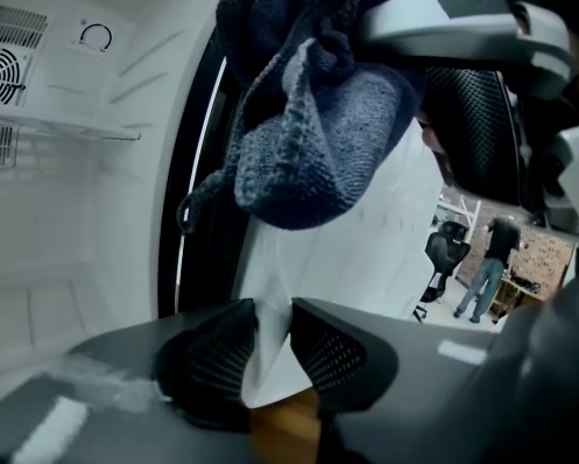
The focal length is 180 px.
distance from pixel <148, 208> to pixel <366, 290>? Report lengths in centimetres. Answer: 28.8
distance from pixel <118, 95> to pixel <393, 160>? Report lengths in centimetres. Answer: 33.2
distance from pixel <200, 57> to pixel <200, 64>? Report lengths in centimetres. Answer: 0.5
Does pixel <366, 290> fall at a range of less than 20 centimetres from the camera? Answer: no
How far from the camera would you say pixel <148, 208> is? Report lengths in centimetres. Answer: 10.0
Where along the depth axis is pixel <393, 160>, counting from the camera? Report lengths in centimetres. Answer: 18.2
